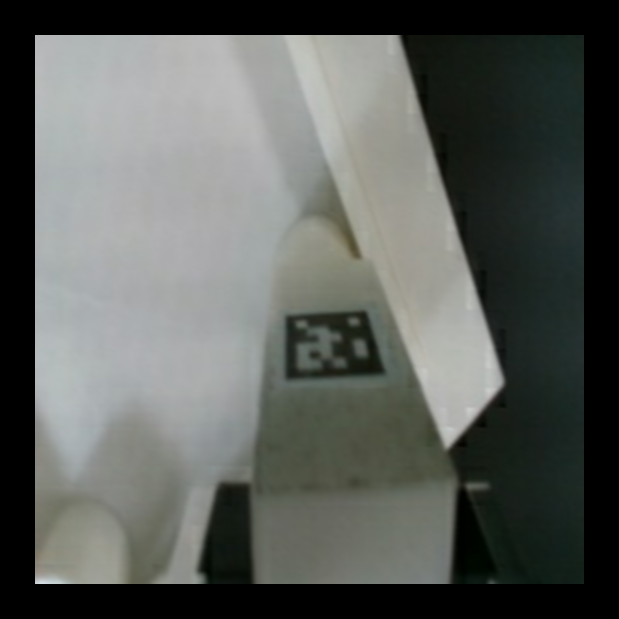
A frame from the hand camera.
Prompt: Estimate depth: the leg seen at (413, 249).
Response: approximately 0.122 m

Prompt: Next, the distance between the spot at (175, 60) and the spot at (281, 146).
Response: approximately 0.039 m

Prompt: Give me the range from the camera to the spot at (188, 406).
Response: approximately 0.158 m

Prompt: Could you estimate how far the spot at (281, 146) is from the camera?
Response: approximately 0.141 m

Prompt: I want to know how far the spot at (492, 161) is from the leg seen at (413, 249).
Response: approximately 0.049 m

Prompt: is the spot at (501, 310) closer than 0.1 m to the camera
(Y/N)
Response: N

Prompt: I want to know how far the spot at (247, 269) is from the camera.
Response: approximately 0.149 m

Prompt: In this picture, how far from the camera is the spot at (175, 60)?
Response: approximately 0.134 m

